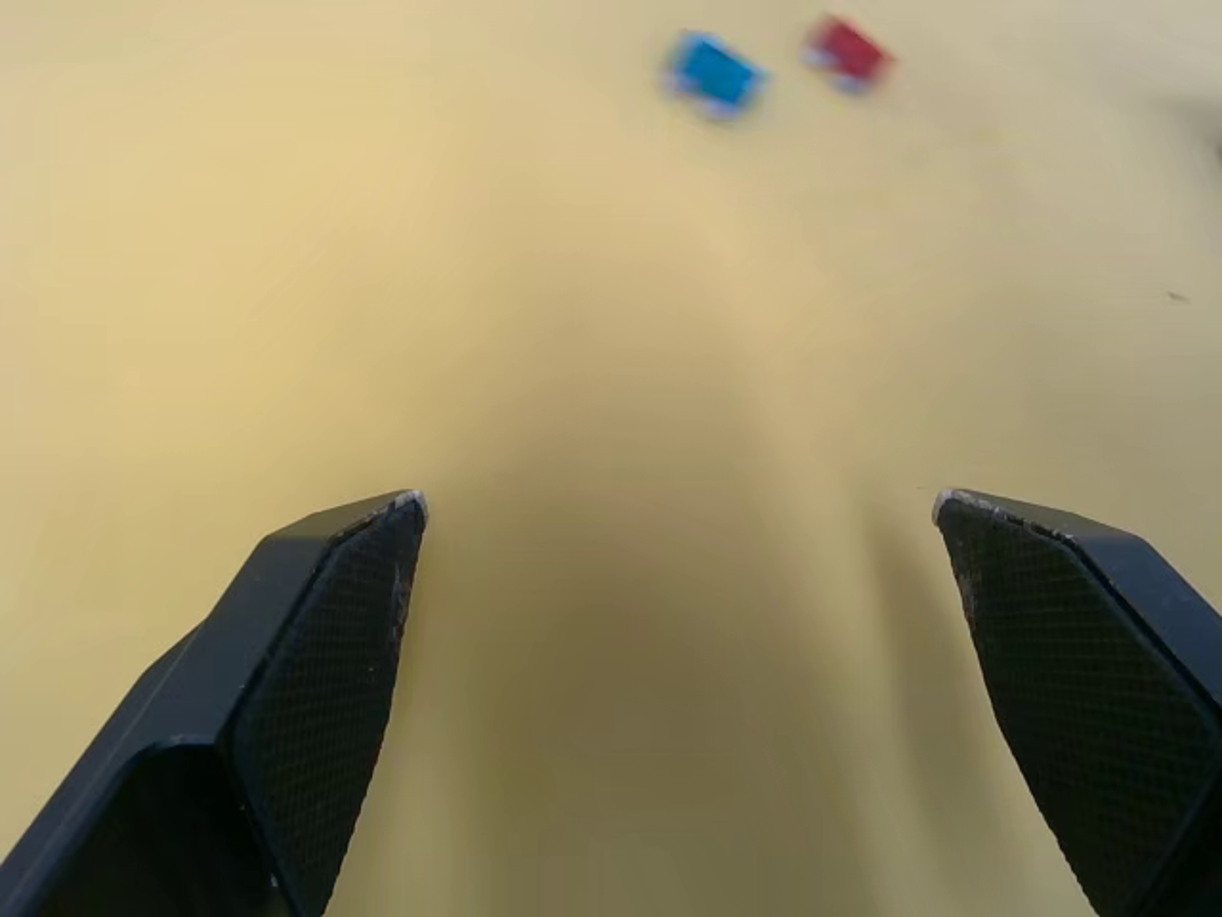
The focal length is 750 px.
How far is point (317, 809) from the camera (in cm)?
6.7
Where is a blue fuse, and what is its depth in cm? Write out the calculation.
Pixel: (707, 71)
Edges: (677, 52), (749, 102)
Span in pixels = √((749 − 677)² + (102 − 52)²) = 88 px
Physical span ≈ 2.0 cm
Depth = focal length × physical span / span in pixels = 750 × 2.0 / 88 = 17.0 cm
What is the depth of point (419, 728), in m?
0.09
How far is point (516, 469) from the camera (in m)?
0.11
